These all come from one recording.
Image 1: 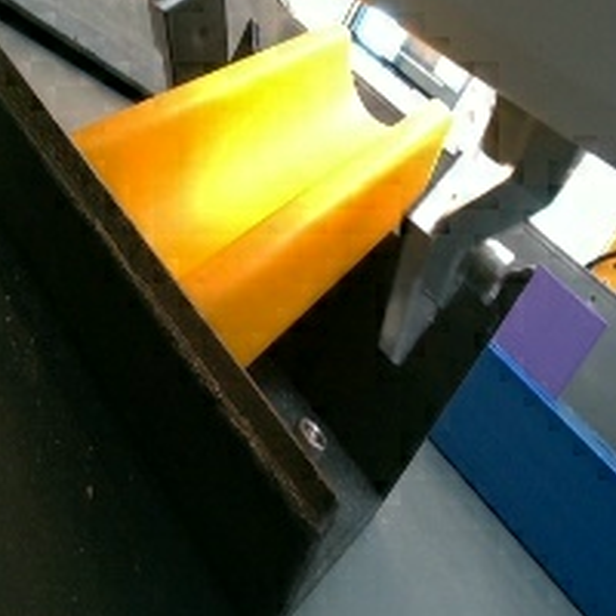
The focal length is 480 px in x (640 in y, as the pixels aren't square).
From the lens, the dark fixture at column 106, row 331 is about 0.084 metres away.
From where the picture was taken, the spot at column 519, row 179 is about 0.093 metres away.
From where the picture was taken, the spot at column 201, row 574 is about 0.091 metres away.
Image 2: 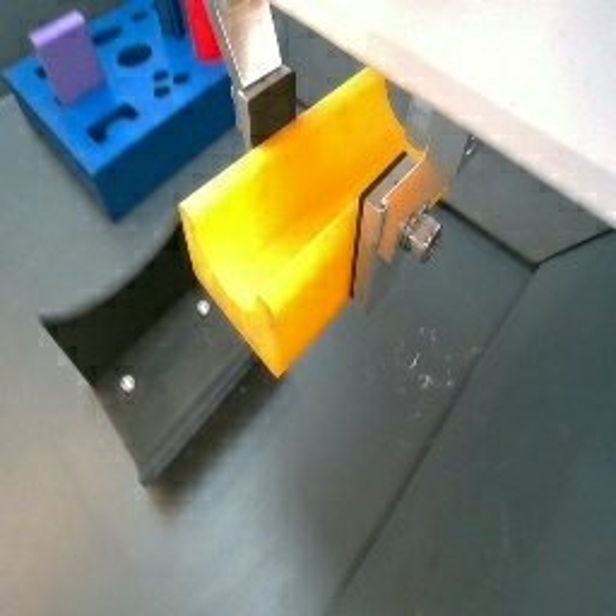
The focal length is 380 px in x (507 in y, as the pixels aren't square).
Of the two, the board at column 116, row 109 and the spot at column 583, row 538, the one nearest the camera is the spot at column 583, row 538.
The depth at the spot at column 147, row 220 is 0.393 metres.
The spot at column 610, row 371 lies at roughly 0.214 metres from the camera.
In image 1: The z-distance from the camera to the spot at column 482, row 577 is 0.186 metres.
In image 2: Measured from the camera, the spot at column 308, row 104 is 0.459 metres away.
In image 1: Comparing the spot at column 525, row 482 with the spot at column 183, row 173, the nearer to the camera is the spot at column 183, row 173.
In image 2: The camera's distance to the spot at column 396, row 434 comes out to 0.277 metres.
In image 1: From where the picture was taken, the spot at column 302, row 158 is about 0.141 metres away.
